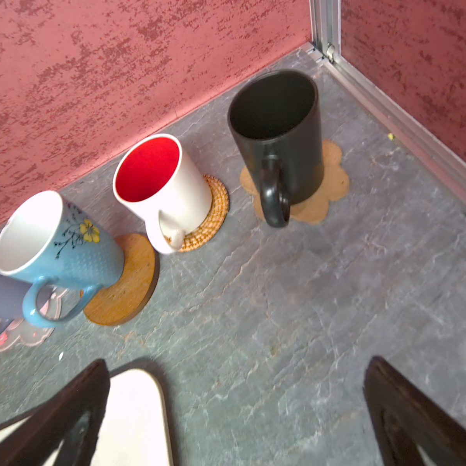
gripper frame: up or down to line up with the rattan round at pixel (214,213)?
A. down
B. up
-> A. down
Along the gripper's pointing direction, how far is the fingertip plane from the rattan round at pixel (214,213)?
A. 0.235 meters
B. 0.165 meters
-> A. 0.235 meters
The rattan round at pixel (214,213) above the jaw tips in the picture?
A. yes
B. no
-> A. yes
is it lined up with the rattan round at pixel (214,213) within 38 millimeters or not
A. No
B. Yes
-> A. No
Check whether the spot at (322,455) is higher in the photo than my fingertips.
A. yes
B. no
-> B. no
